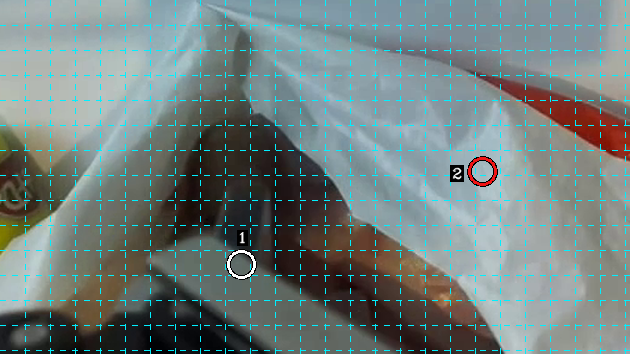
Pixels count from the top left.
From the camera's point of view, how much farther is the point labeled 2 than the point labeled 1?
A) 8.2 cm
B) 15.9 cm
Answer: B
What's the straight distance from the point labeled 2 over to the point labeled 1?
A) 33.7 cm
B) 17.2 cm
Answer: B
